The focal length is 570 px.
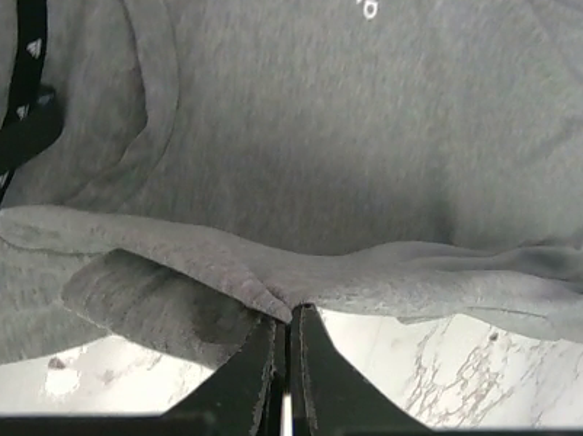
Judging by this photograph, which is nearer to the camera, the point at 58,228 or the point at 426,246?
the point at 58,228

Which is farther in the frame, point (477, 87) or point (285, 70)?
point (477, 87)

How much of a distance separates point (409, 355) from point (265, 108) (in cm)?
25.9

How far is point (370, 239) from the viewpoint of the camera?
39.8cm

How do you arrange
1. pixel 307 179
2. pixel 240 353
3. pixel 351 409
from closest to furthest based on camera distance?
pixel 351 409
pixel 240 353
pixel 307 179

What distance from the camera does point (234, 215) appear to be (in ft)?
1.096

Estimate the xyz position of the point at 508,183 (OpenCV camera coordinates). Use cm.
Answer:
(17.9, -2.8, 47.0)

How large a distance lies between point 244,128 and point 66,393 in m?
0.177

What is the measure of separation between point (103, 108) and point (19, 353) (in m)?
0.123

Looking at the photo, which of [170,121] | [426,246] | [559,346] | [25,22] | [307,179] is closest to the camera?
[25,22]

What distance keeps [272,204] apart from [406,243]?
106mm

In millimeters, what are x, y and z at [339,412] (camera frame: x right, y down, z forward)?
(6, 26, 75)

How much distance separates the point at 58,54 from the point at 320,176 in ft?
0.549

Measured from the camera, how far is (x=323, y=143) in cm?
35.1

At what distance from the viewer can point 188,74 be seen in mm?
291

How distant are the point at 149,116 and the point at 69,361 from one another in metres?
0.139

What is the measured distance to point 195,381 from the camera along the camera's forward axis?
1.181 feet

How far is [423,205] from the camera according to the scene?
0.419 meters

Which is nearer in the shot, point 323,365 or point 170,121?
point 323,365

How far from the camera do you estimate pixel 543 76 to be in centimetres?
45.1

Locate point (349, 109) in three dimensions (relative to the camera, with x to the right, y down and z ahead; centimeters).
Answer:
(3.6, -6.6, 35.4)

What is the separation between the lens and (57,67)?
0.253 m

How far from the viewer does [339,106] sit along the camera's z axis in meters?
0.349
